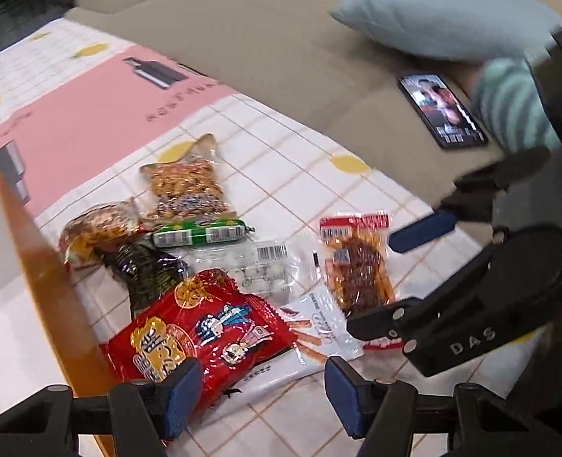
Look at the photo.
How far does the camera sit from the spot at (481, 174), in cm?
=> about 22.1 cm
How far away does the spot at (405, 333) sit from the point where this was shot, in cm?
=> about 16.8 cm
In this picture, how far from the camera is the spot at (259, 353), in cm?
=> about 24.0 cm
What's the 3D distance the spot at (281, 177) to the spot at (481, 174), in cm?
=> about 20.5 cm
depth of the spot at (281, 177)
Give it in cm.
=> about 38.0 cm
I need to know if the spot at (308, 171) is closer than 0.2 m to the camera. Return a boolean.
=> false
